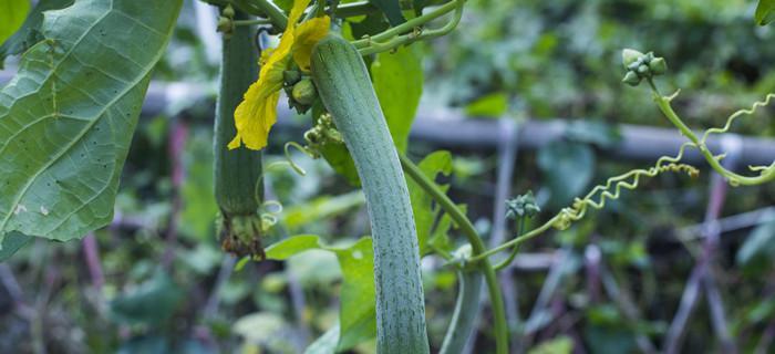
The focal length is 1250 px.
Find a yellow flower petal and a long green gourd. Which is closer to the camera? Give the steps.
Yellow flower petal: at (258, 110), depth: about 101.3 cm
Long green gourd: at (238, 160), depth: about 121.3 cm
Depths: 101.3 < 121.3
Closer to the camera: yellow flower petal
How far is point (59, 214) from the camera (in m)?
1.042
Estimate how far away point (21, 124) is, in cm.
103.0
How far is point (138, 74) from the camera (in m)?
1.065
